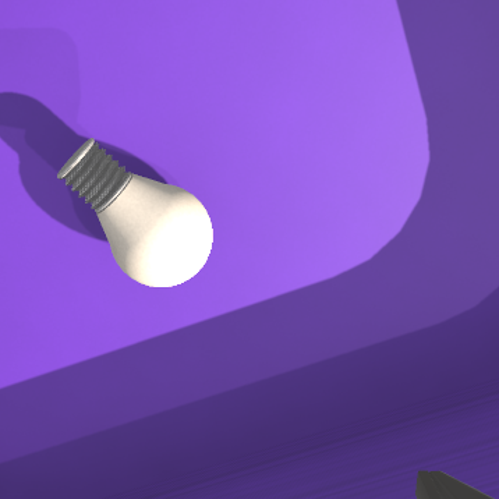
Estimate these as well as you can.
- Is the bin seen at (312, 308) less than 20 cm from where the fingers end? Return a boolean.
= True
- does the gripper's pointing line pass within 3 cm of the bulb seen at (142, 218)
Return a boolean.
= True
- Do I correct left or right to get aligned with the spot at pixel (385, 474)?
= right
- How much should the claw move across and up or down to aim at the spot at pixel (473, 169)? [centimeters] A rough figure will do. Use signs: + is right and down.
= [8, -2]
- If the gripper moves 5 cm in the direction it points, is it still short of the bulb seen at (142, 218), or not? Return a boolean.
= True
